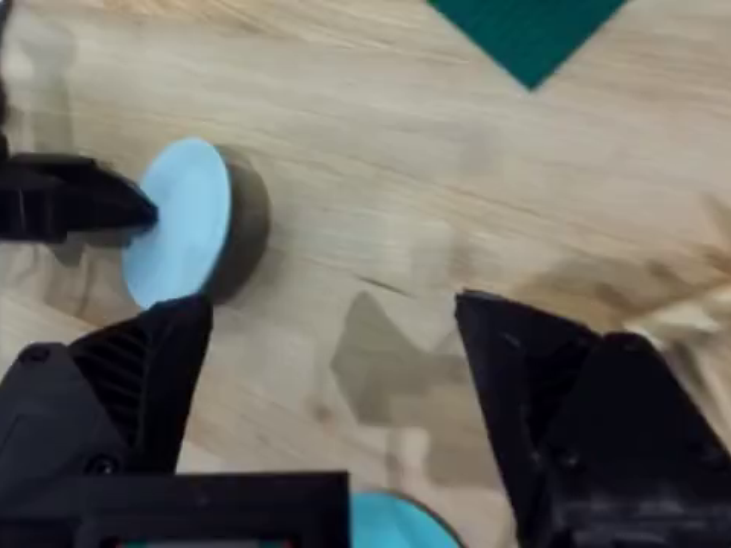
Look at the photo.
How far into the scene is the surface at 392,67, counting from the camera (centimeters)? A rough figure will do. Depth: 34 cm.
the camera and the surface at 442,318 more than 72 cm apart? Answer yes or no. no
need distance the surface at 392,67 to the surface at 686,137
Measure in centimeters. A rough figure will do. About 16 cm apart.
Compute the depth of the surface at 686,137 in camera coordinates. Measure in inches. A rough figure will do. The camera is 12 in from the surface at 686,137.
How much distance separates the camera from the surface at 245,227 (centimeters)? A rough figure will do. That's 36 cm.
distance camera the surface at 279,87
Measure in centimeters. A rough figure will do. 36 cm.
